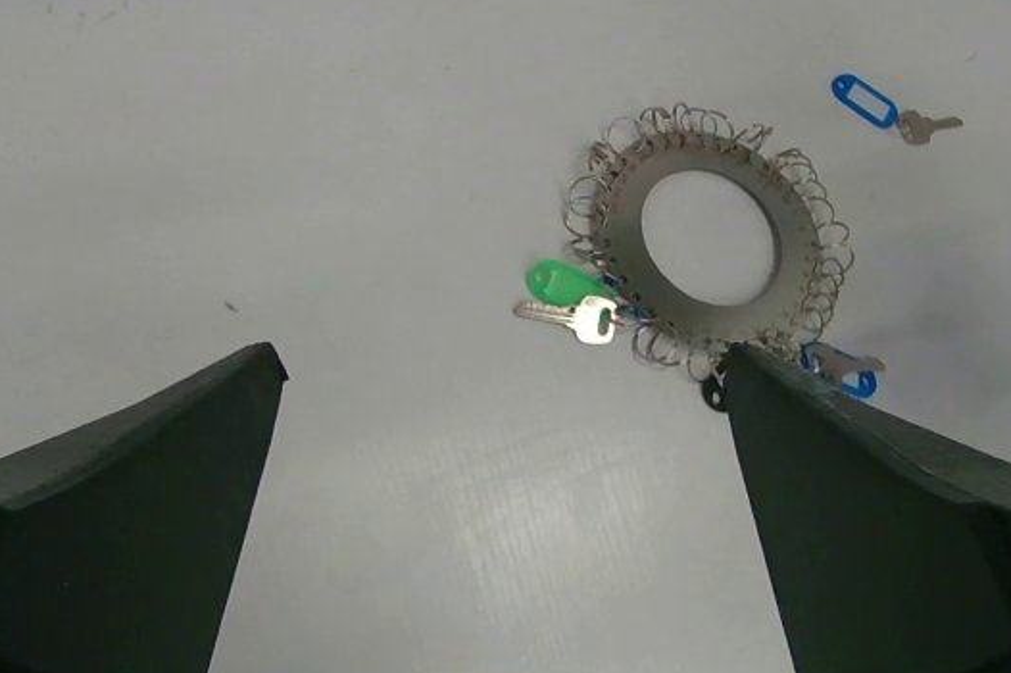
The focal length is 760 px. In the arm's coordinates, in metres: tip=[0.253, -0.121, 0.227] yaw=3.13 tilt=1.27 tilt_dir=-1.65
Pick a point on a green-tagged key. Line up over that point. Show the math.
Green-tagged key: pixel (556, 283)
Spot straight below the gripper: (405, 480)
Offset right in the image ≈ 0.072 m
Offset up in the image ≈ 0.100 m
Image right, in the arm's axes = (cos(yaw), sin(yaw)) = (cos(3.13), sin(3.13)) = (-1.000, 0.012)
Image up, in the arm's axes = (-sin(yaw), cos(yaw)) = (-0.012, -1.000)
Move = offset right · image right + offset up · image up = 0.072 · (-1.000, 0.012) + 0.100 · (-0.012, -1.000) = (-0.073, -0.099) m
New position = tip + move = (0.253, -0.121) + (-0.073, -0.099) = (0.180, -0.220) m
Length of the move = √((-0.073)² + (-0.099)²) = 0.123 m
Lined up before moving (within 0.02 m)? 0.123 ≥ 0.02, so no
